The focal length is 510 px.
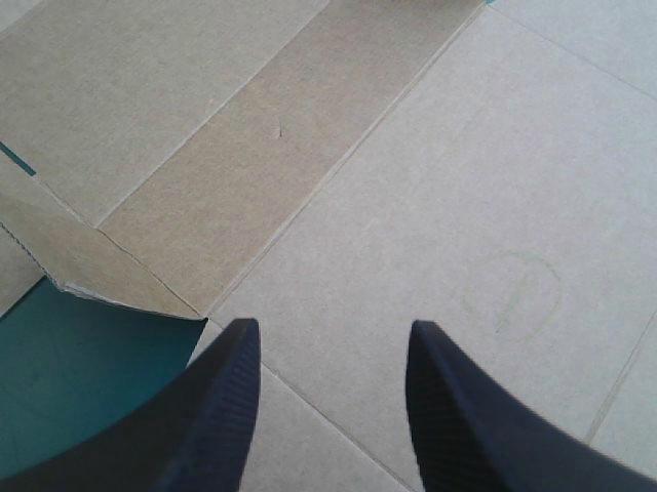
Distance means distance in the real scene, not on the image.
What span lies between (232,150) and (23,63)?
0.608 feet

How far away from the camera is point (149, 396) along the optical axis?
0.896ft

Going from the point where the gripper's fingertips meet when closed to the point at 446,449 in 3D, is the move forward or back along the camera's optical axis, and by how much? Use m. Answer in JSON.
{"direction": "back", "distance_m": 0.033}

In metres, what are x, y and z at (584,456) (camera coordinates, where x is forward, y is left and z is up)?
(0.069, -0.034, -0.031)

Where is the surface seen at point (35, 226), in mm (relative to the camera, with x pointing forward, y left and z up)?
(244, 139, -2)

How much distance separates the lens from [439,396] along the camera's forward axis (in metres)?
0.093

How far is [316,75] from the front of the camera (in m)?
0.352

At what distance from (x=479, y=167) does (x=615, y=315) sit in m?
0.109

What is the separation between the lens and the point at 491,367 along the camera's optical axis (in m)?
0.264

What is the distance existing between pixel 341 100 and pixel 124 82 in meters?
0.157

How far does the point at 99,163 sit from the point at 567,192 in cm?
29.5

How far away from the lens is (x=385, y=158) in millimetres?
320

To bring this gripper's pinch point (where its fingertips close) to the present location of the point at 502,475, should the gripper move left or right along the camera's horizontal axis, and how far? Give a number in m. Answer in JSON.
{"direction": "right", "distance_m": 0.020}

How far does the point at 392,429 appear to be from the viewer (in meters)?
0.255

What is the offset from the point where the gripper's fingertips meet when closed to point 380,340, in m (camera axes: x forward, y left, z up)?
(0.150, -0.027, -0.032)

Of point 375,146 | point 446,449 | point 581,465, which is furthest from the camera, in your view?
point 375,146

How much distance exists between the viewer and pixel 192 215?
0.314 metres

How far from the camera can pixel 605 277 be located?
0.279 meters

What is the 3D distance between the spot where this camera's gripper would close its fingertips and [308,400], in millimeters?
154

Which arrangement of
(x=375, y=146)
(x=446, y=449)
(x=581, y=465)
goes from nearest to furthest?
1. (x=581, y=465)
2. (x=446, y=449)
3. (x=375, y=146)

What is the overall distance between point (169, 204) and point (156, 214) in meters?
0.010

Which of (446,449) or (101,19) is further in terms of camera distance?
(101,19)

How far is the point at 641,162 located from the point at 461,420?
28.7 centimetres

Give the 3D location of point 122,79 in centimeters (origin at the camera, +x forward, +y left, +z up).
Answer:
(36.6, 14.7, 10.2)

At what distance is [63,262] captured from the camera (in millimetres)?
217

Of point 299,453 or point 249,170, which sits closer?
point 299,453
